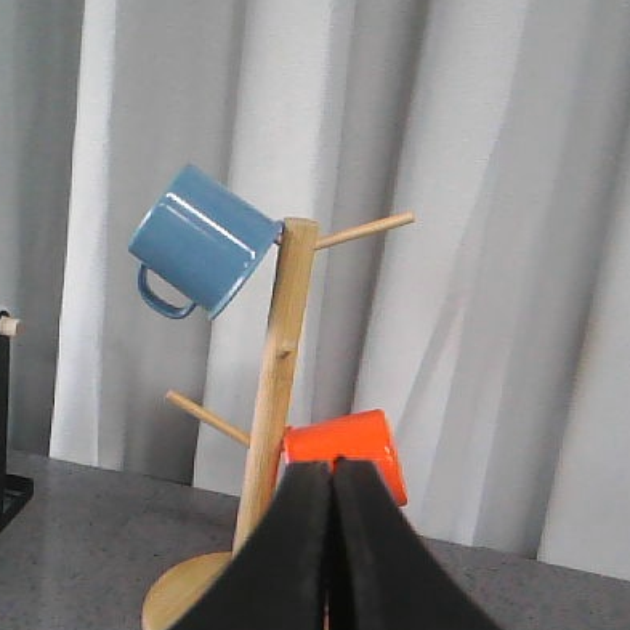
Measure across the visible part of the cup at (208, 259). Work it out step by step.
True size: about 6.7 cm
Edge pixels: (144, 217), (243, 283)
Apparent size = sqrt((243 - 144)^2 + (283 - 217)^2) = 119 px
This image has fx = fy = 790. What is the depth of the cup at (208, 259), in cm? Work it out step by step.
Depth = focal length * true size / apparent size = 790 * 6.7 / 119 = 44.5 cm
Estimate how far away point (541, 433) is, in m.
0.677
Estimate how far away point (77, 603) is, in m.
0.552
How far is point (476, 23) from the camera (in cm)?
56.6
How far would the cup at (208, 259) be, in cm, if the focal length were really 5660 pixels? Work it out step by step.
Depth = focal length * true size / apparent size = 5660 * 6.7 / 119 = 318.7 cm
